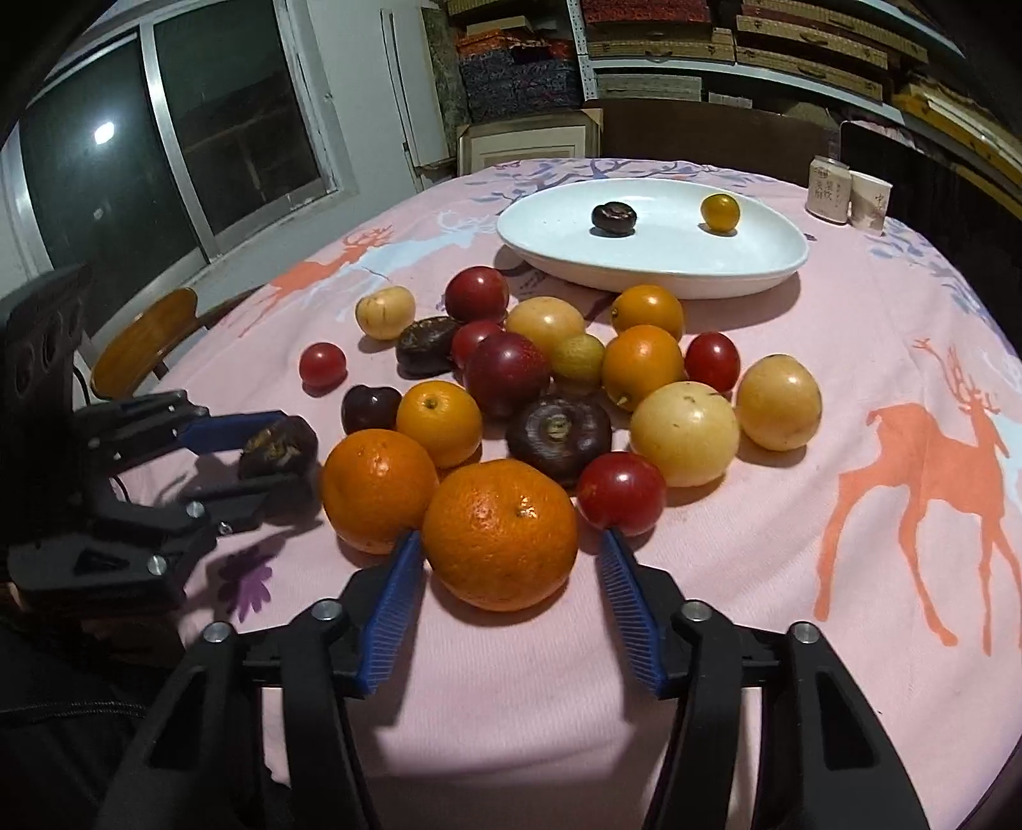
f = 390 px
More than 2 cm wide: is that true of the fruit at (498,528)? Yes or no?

Yes

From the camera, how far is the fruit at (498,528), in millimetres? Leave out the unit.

102

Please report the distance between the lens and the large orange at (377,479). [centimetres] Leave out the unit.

11.9

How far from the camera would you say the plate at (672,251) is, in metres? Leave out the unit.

0.271

